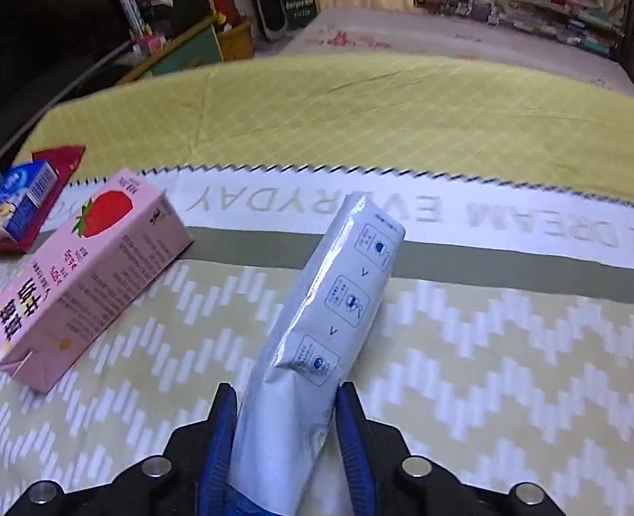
How far into the scene is the point at <222, 195>, counting from the camera?

About 8.6 in.

Of the point at <357, 259> and the point at <287, 153>, which is a longer way from the camera?

Probably the point at <287, 153>.

Estimate the distance between the camera and the point at <596, 361>.

The camera is 5.3 in from the point at <596, 361>.

Find the distance between the point at <574, 394> and the camera.

Its depth is about 5.1 in.

how far away is the point at <222, 195> from the point at <287, 153>

Looks like 1.9 in.

